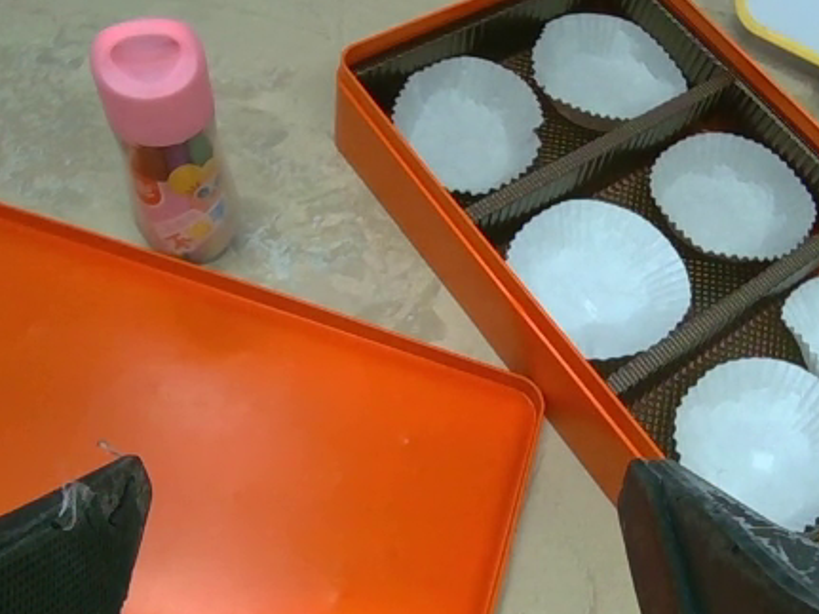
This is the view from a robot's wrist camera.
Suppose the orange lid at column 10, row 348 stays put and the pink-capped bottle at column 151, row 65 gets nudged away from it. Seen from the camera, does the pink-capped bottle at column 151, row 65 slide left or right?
right
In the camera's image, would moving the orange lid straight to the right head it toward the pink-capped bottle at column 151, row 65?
yes
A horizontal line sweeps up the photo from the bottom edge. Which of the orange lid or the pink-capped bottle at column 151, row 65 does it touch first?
the orange lid
